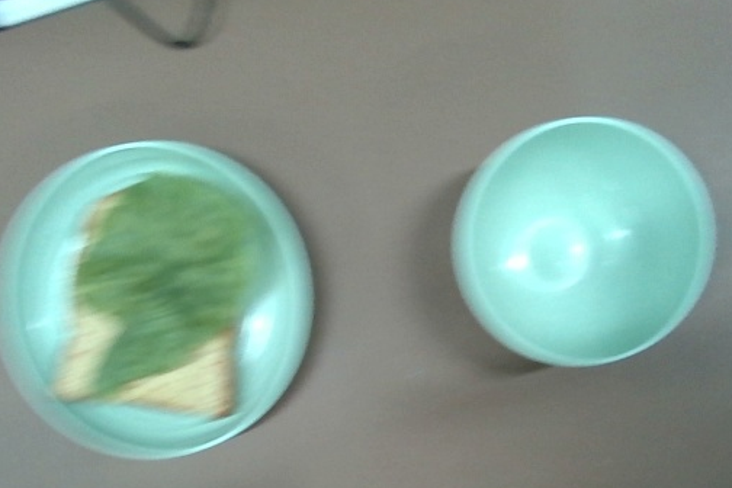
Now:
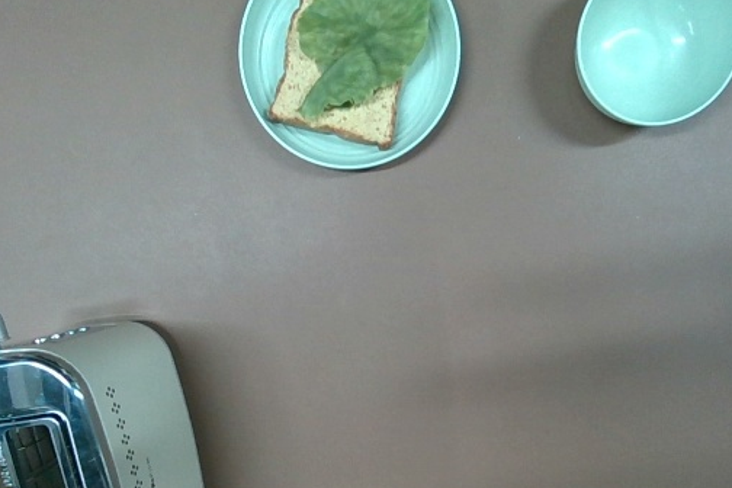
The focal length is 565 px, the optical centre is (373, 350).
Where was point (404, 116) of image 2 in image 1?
[249, 367]
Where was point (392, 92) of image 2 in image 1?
[218, 343]
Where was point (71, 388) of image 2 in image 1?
out of view
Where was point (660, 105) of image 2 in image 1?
[602, 323]
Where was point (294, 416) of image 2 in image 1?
out of view
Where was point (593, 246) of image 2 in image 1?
out of view
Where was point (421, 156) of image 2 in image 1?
[282, 413]
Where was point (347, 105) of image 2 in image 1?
[158, 371]
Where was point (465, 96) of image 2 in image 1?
[330, 328]
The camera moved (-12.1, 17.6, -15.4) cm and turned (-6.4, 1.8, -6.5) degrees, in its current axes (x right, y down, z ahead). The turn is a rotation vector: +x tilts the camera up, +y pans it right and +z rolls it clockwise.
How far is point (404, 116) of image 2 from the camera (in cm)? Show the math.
In image 1: (249, 367)
Lens distortion: small
Corrected for the turn = (249, 367) rotated by (6.4, -1.8, 6.5) degrees = (232, 288)
Parallax in x = 232 - 404 = -172 px
Pixels from centre = 232 - 373 = -141 px
Depth = (focal length · move right - pixels from centre · move ahead) / parallax = (565 · (-12.1) - (-141) · (-15.4)) / (-172) = (-6836.5 - 2171.4) / (-172) = -9007.9 / (-172) = 52.4 cm
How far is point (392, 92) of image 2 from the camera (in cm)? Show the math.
In image 1: (218, 343)
Lens distortion: small
Corrected for the turn = (218, 343) rotated by (6.4, -1.8, 6.5) degrees = (203, 260)
Parallax in x = 203 - 392 = -189 px
Pixels from centre = 203 - 373 = -170 px
Depth = (focal length · move right - pixels from centre · move ahead) / parallax = (565 · (-12.1) - (-170) · (-15.4)) / (-189) = (-6836.5 - 2618) / (-189) = -9454.5 / (-189) = 50.0 cm
